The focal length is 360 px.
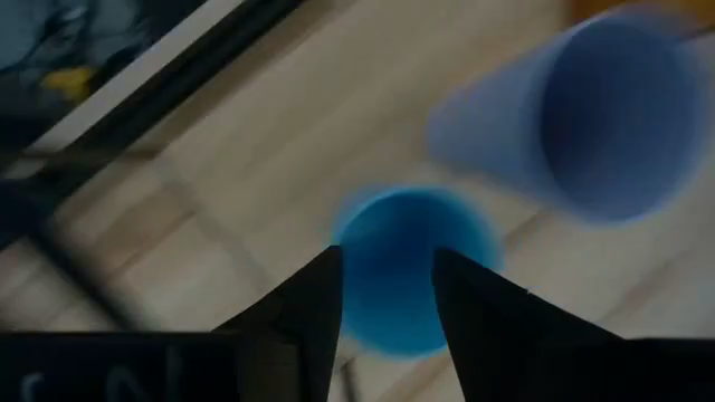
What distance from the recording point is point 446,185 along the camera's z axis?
258mm

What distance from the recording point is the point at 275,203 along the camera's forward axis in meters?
0.242

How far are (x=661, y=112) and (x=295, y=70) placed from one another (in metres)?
0.190

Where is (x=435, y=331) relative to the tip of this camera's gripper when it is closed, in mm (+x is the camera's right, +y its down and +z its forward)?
(23, 37, 50)

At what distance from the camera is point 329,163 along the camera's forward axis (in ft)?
0.798

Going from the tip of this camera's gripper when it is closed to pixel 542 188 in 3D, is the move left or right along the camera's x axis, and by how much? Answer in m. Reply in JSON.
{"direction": "right", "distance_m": 0.057}

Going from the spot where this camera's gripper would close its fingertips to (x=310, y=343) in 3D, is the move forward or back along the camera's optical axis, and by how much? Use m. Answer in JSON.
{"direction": "back", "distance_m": 0.046}

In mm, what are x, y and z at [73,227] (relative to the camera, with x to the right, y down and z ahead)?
(-215, 17, 268)

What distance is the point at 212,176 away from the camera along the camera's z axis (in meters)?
0.233

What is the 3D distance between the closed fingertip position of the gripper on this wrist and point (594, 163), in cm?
11.6

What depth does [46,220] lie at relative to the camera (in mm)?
254

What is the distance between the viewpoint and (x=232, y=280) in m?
0.291

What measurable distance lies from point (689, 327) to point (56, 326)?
577 millimetres

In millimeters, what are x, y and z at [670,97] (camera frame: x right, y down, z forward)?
(120, -41, 138)

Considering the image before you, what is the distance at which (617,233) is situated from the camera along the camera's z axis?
33.2 centimetres

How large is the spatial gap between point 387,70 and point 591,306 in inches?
11.56

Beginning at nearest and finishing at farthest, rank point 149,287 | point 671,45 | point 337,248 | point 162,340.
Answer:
1. point 162,340
2. point 337,248
3. point 671,45
4. point 149,287

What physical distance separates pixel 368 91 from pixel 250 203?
10.8cm

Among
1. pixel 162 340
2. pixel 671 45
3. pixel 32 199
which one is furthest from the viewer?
pixel 32 199

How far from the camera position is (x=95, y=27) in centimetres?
96.2

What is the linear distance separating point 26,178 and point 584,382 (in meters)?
0.324

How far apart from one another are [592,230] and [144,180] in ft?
1.250

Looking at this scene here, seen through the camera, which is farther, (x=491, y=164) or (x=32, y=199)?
(x=32, y=199)

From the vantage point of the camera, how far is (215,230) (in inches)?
11.11

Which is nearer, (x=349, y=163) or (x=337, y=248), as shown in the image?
(x=337, y=248)

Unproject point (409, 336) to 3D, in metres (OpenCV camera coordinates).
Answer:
(0.022, 0.059, 0.160)

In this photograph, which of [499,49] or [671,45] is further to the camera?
[499,49]
